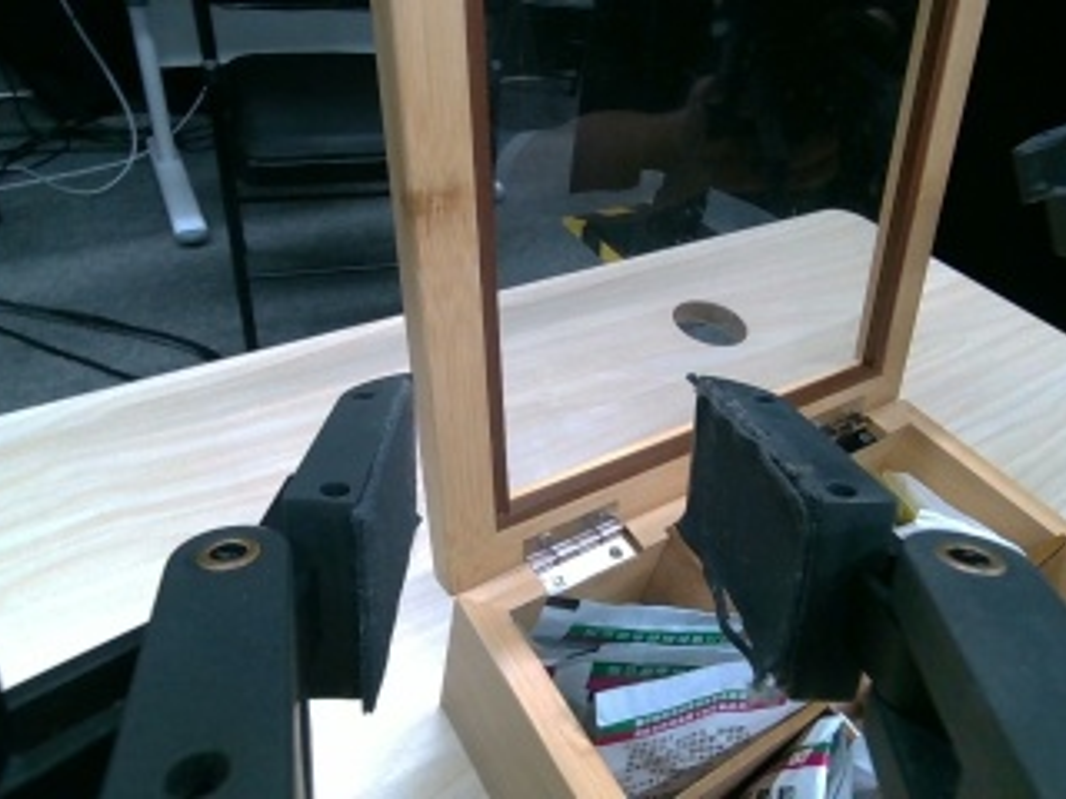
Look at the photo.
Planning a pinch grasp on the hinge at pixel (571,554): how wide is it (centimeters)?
About 1.8 cm, judging by the image.
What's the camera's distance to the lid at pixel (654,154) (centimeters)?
I'd estimate 21.5 cm.
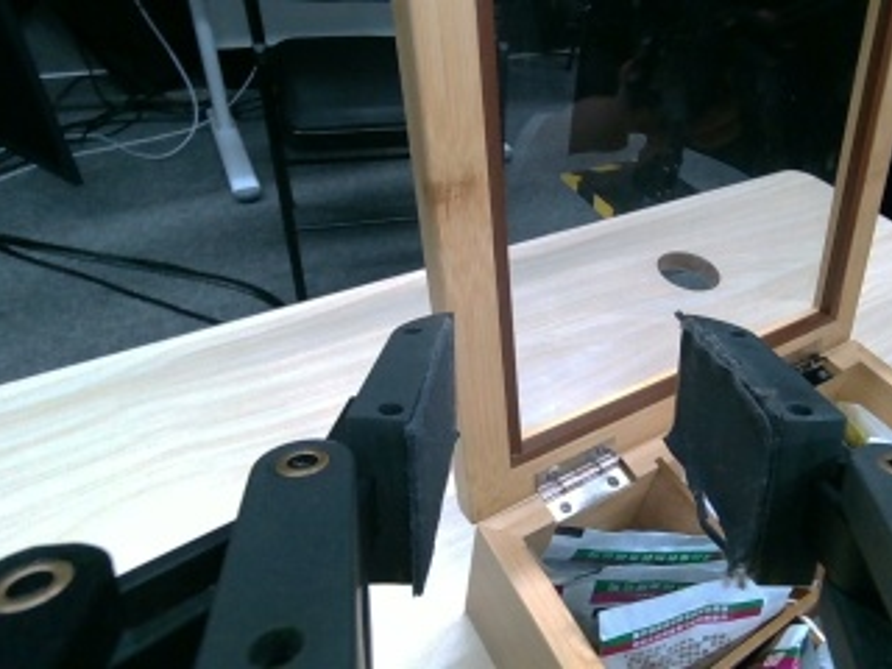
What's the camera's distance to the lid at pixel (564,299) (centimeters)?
I'd estimate 21.3 cm.
